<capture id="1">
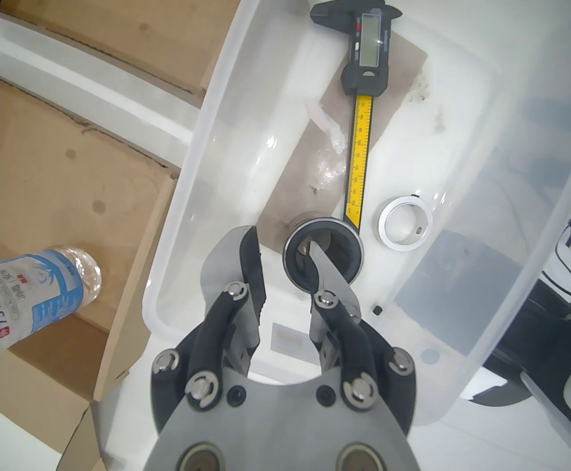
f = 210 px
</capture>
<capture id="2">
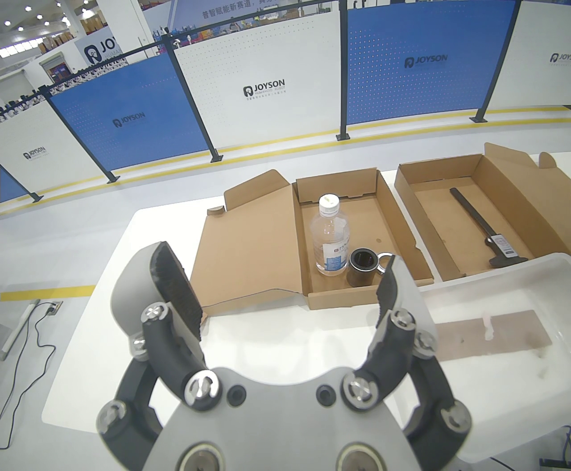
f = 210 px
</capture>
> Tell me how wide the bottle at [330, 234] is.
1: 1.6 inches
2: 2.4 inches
2
